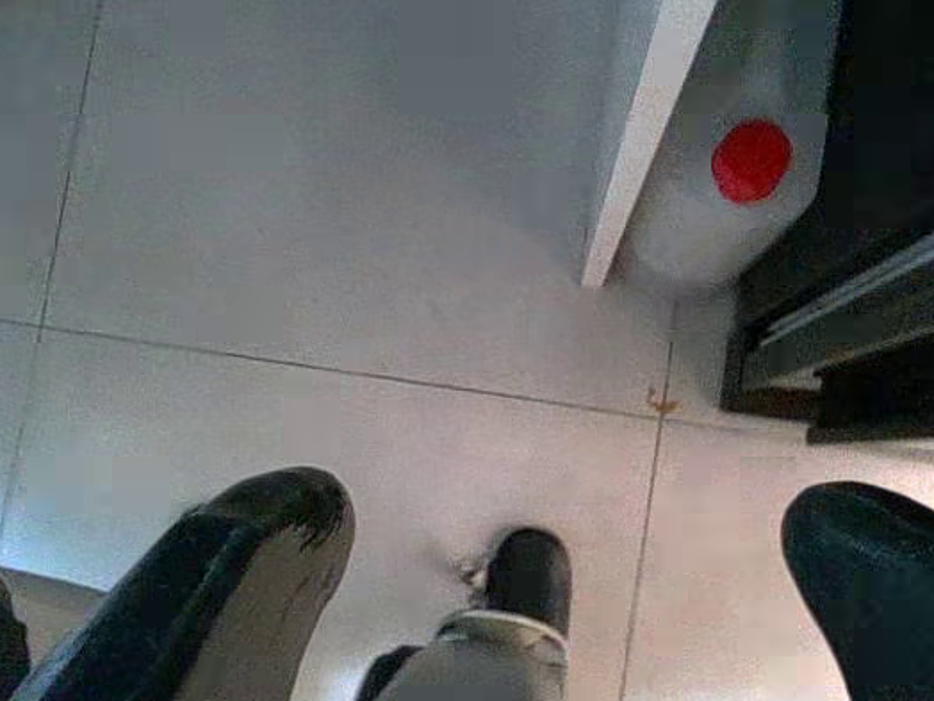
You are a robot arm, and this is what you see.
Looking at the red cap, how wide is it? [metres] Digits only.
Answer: 0.04
